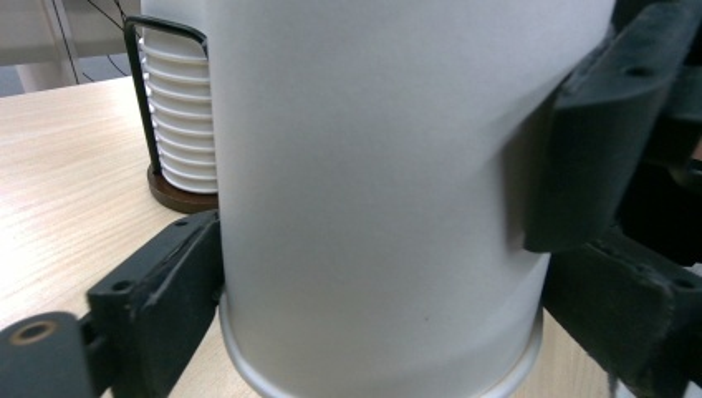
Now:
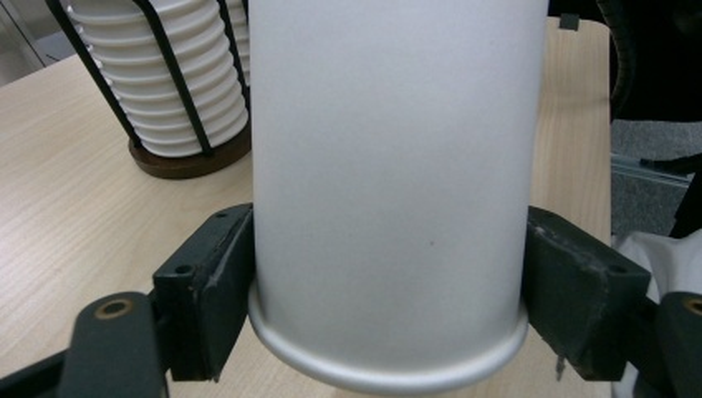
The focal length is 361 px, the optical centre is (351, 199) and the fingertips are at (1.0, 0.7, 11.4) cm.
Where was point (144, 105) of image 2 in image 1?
[179, 137]
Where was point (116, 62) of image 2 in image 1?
[166, 94]
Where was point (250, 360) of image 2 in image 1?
out of view
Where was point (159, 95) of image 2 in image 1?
[197, 131]
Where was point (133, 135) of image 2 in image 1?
[156, 162]
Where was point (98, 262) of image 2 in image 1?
[83, 280]
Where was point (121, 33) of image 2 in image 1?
[181, 71]
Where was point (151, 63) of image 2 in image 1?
[200, 102]
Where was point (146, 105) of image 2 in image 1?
[180, 138]
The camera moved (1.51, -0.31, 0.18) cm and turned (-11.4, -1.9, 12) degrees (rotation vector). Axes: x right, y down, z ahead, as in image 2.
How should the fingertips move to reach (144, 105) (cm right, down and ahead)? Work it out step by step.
Match in image 1: (179, 137)
Lens distortion: small
Without the rotation = (179, 137) rotated by (11.4, 1.9, -12) degrees = (169, 100)
Disparity in x = 169 − 144 = 25 px
Pixels from centre = 169 − 351 = -182 px
Depth = (focal length × move right − pixels from centre × move ahead) / disparity = (361 × 1.51 − (-182) × 0.18) / 25 = (545.11 − (-32.76)) / 25 = 577.87 / 25 = 23.1 cm
Right of the camera ≈ -13.4 cm
Down from the camera ≈ -6.1 cm
From the fingertips = (right, down, depth) − fingertips = (-13.4, -6.1, 23.1) − (1.0, 0.7, 11.4) = (-14.4, -6.8, 11.7) cm
If I closed now, would that point be between the fingertips? no
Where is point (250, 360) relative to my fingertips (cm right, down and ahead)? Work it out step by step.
Match in image 1: out of view, so can't triangulate
Depth ≈ 17.0 cm
Right of the camera = (x − centre x) × depth / focal length = (250 − 351) × 17.0 / 361 = -4.8 cm
Down from the camera = (y − centre y) × depth / focal length = (360 − 199) × 17.0 / 361 = 7.6 cm
From the fingertips = (right, down, depth) − fingertips = (-4.8, 7.6, 17.0) − (1.0, 0.7, 11.4) = (-5.8, 6.9, 5.6) cm
If I closed now, would that point be between the fingertips? no
